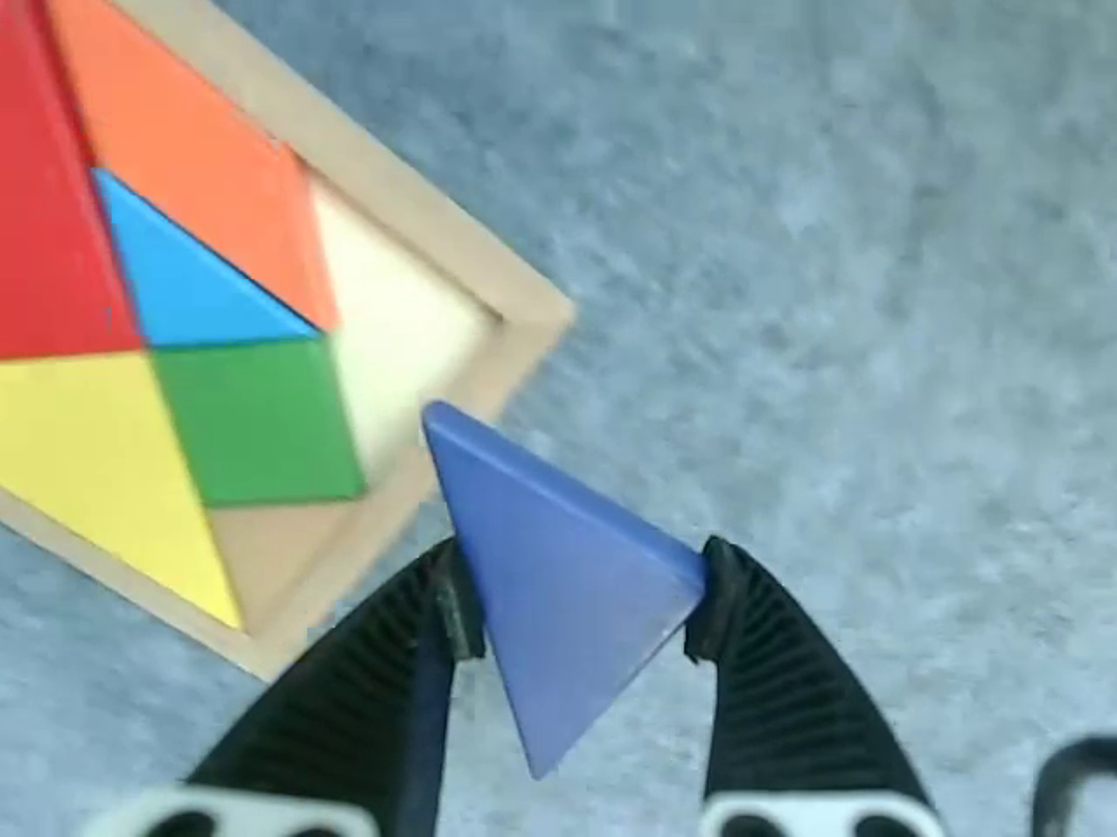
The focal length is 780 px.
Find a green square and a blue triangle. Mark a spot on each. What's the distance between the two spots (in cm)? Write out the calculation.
Green square: at (262, 426), depth ≈ 16.6 cm
Blue triangle: at (192, 297), depth ≈ 15.4 cm
Offset across the image ≈ 2.7 cm
Depth offset = 16.6 - 15.4 = 1.2 cm
Distance = √(offset across the image² + depth offset²) = √(2.7² + 1.2²) = 3.0 cm
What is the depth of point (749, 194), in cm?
15.5
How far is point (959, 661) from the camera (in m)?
0.20
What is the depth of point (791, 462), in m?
0.18
